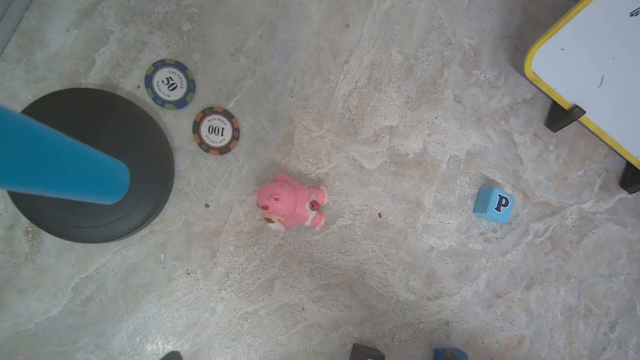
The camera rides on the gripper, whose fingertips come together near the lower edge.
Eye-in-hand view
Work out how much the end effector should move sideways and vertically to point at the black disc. left: 16.4 centimeters and up: 5.6 centimeters
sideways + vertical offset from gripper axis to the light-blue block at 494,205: right: 18.7 centimeters and down: 3.3 centimeters
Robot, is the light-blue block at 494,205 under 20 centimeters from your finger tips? no
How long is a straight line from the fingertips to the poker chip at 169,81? approx. 23.2 centimeters
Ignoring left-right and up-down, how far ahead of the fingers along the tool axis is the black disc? approx. 14.7 centimeters
